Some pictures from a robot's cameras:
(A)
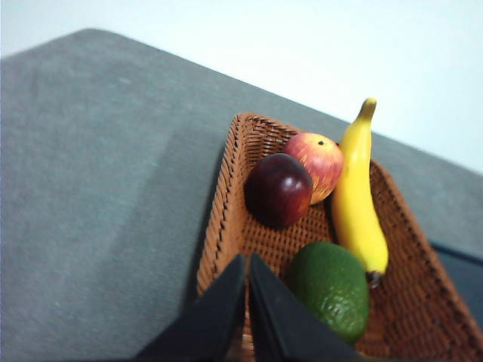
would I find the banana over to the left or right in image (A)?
right
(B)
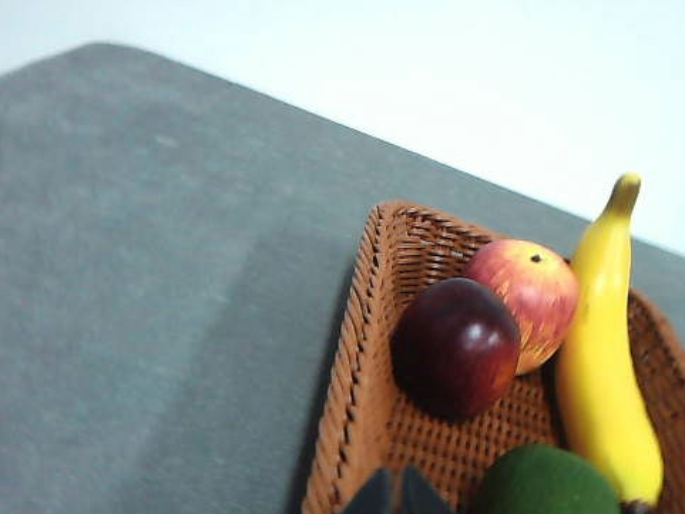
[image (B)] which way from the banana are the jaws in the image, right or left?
left
